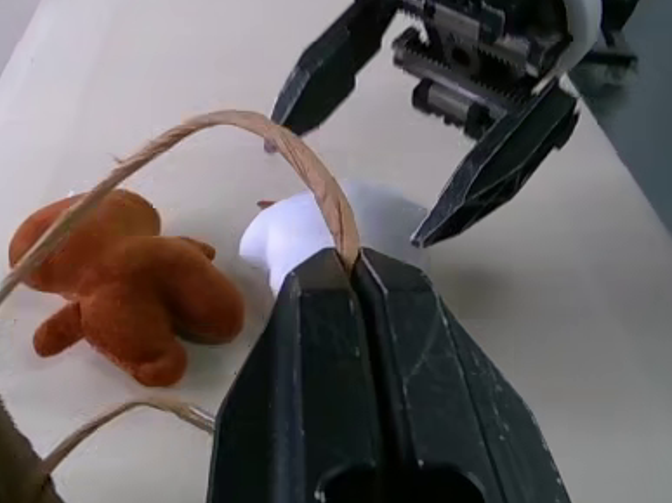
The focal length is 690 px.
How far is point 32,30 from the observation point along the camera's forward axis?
0.483 metres

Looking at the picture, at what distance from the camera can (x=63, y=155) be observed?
0.379 metres

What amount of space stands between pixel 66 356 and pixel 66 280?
1.36 inches

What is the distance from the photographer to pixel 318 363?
2.63 inches

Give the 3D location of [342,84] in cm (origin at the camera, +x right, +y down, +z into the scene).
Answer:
(0.2, -6.6, 27.0)

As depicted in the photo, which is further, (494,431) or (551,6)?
(551,6)

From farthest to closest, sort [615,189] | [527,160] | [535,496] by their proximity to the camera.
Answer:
1. [615,189]
2. [527,160]
3. [535,496]

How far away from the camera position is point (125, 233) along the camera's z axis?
283 millimetres

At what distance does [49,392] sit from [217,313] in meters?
0.074

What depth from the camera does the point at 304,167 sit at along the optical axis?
12.6cm

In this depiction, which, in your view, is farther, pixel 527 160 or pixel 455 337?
pixel 527 160

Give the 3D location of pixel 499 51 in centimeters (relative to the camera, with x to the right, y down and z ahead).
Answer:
(5.6, -6.9, 23.9)

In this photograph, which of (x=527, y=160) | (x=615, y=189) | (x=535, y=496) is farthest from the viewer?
(x=615, y=189)

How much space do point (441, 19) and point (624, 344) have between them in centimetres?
15.9

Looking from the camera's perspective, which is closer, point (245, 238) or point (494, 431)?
point (494, 431)

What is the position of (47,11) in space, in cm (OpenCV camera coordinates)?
(-22.0, -18.4, 50.5)

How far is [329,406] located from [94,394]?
0.762 ft

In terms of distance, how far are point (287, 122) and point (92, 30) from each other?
30.4 cm

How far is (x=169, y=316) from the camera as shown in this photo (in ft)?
0.898

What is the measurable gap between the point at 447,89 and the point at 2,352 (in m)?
0.211

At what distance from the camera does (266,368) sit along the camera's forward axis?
70mm

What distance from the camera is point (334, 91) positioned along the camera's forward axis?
0.880ft

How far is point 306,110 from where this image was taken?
0.258 m
